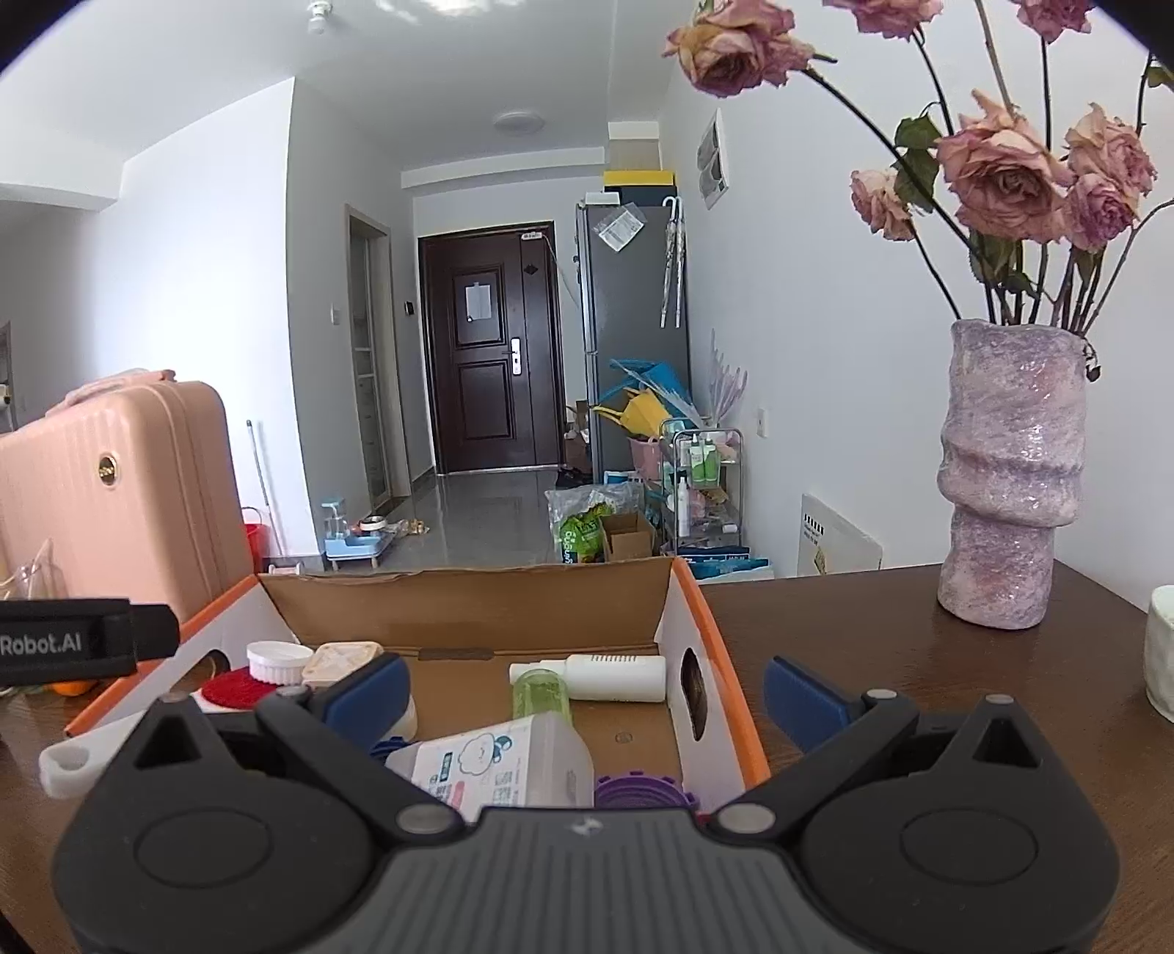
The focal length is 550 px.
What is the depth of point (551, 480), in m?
4.206
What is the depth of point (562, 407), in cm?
451.1
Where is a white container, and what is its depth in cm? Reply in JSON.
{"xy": [275, 664], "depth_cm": 25.6}
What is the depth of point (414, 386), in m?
4.099
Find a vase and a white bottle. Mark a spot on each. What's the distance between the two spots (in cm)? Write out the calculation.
Vase: pixel (1012, 435), depth ≈ 29.9 cm
White bottle: pixel (593, 677), depth ≈ 31.2 cm
Offset in the image plane ≈ 33.8 cm
Depth offset = 31.2 - 29.9 = 1.3 cm
Total distance = √(offset in the image plane² + depth offset²) = √(33.8² + 1.3²) = 33.8 cm
